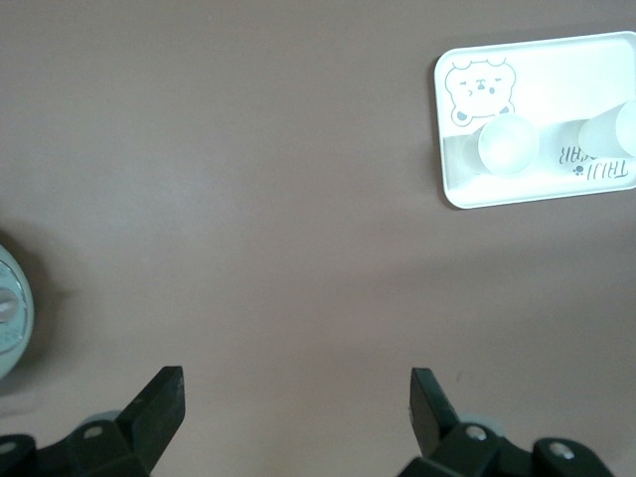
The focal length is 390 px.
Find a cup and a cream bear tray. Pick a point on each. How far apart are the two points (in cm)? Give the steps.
Cup: pixel (502, 148), depth ≈ 48.4 cm
Cream bear tray: pixel (557, 83), depth ≈ 54.7 cm
Gap in the image plane ≈ 15.5 cm
Depth gap = 54.7 - 48.4 = 6.3 cm
Straight-line distance = √(gap in the image plane² + depth gap²) = √(15.5² + 6.3²) = 16.7 cm
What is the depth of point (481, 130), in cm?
47.1
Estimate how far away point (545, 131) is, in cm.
55.3
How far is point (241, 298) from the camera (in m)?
0.558
